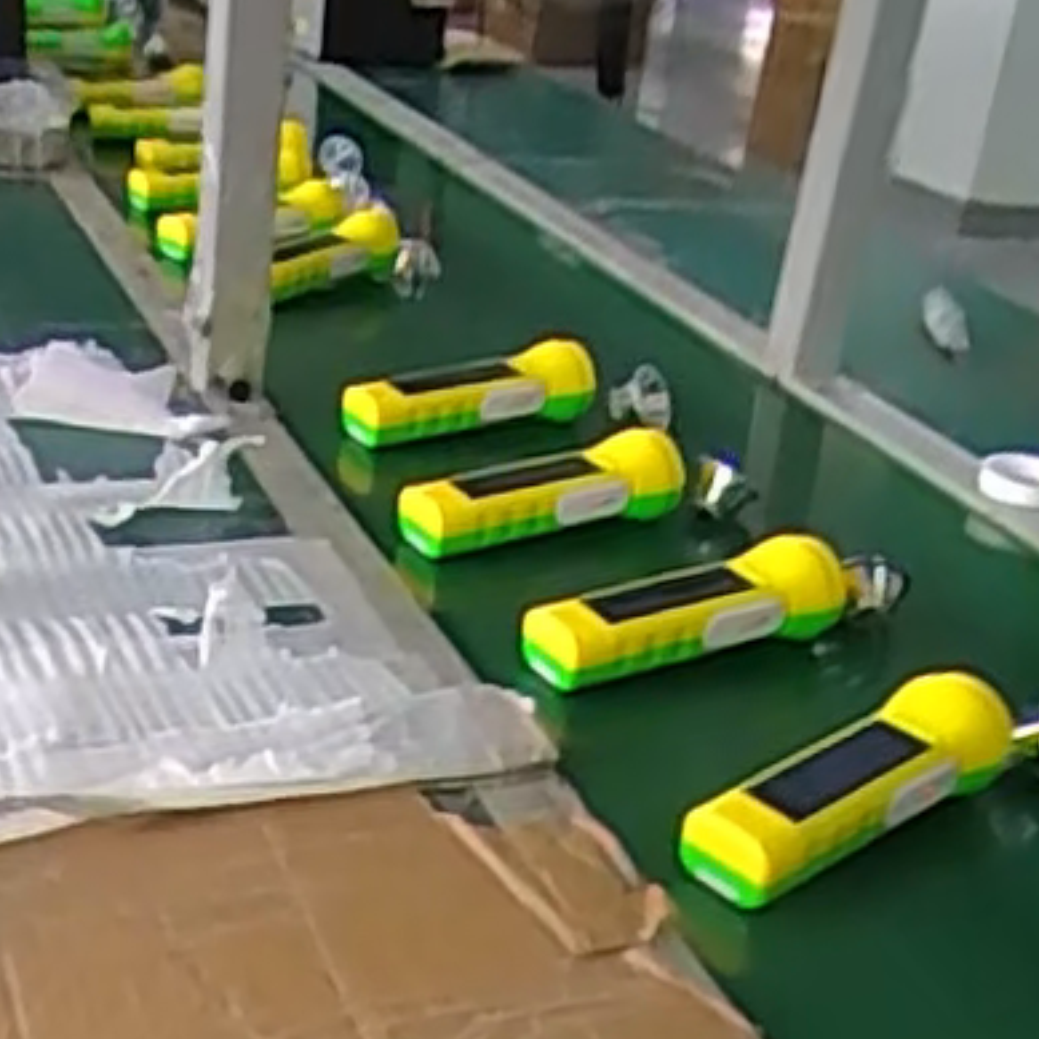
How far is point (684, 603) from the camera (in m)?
0.770
